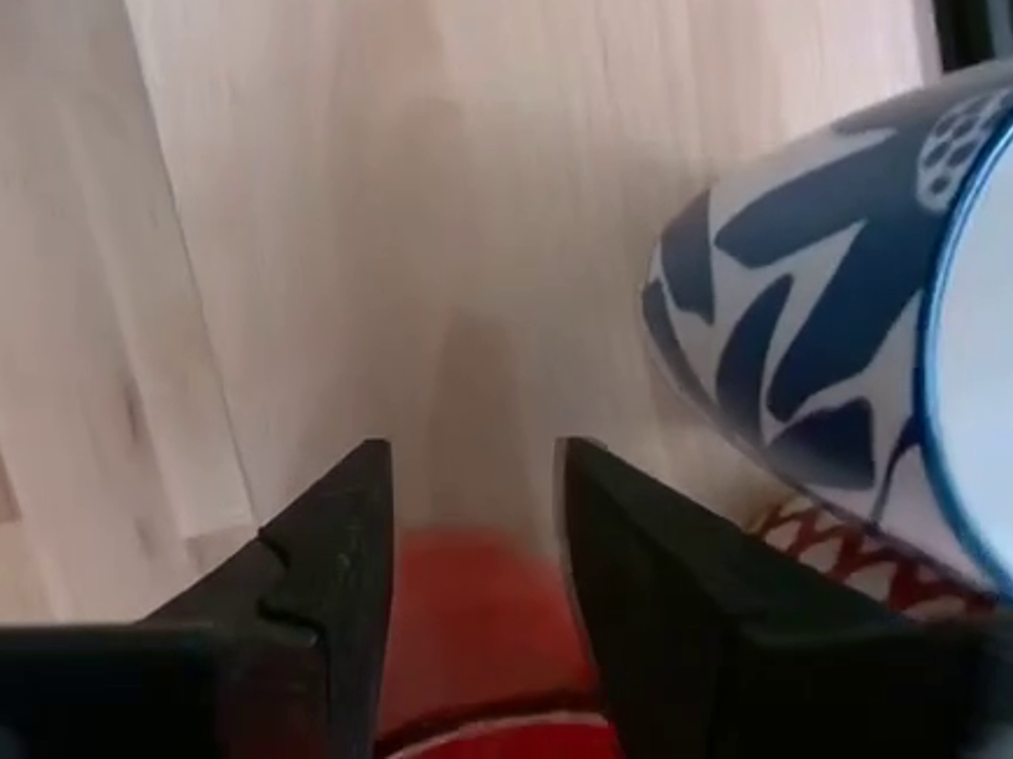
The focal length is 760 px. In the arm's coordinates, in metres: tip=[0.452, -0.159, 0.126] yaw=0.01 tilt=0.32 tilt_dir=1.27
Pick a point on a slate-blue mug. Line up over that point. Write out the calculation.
Slate-blue mug: at (897, 292)
Going straight down, the gripper lands at: (427, 396)
Offset right in the image ~ 0.047 m
Offset up in the image ~ 0.027 m
Image right, in the arm's axes = (cos(yaw), sin(yaw)) = (cos(0.01), sin(0.01)) = (1.000, 0.010)
Image up, in the arm's axes = (-sin(yaw), cos(yaw)) = (-0.010, 1.000)
Move = offset right * image right + offset up * image up = 0.047 * (1.000, 0.010) + 0.027 * (-0.010, 1.000) = (0.047, 0.027) m
New position = tip + move = (0.452, -0.159) + (0.047, 0.027) = (0.499, -0.132) m
Distance to move = sqrt(0.047**2 + 0.027**2) = 0.054 m
Lined up already (within 0.02 m)? 0.054 >= 0.02, so no
